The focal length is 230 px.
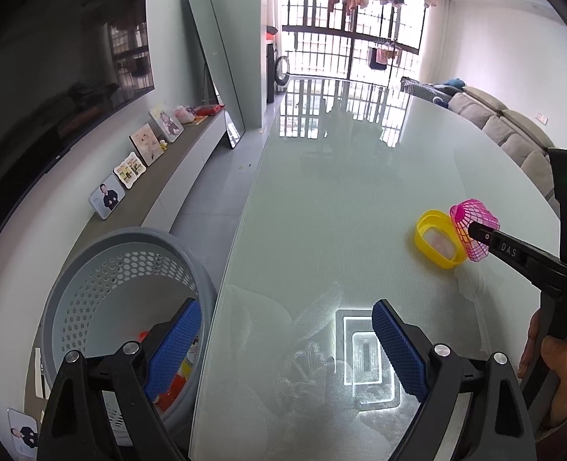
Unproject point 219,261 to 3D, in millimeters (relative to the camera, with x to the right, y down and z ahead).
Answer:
(-318, 153, 1114)

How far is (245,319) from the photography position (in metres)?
0.172

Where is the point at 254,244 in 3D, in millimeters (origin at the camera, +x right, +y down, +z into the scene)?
(-28, 14, 224)

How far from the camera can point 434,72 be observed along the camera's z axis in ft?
8.532

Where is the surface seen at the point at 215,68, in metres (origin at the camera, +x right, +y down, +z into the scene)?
(-0.557, -1.332, 1.519)

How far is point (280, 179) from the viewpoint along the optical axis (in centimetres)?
29.9

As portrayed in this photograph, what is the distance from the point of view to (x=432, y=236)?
0.234m

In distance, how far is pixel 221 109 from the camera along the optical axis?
1505 millimetres

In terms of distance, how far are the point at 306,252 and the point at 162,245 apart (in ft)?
0.566

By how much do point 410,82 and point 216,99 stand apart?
2.292 m

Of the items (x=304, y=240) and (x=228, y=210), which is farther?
(x=228, y=210)

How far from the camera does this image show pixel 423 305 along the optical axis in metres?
0.178

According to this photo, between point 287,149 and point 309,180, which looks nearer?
point 309,180

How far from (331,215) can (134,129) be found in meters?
1.231

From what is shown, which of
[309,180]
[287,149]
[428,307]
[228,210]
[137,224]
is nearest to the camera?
[428,307]

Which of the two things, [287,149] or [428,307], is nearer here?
[428,307]

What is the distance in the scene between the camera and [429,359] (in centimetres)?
6.1

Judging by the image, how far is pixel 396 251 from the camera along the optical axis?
0.723ft

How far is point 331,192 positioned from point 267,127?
2.242 meters

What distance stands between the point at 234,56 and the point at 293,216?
2143 mm

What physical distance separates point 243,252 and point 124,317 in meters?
0.281

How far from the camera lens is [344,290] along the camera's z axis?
0.191 meters

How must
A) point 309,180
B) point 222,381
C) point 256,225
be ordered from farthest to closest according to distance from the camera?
point 309,180 → point 256,225 → point 222,381
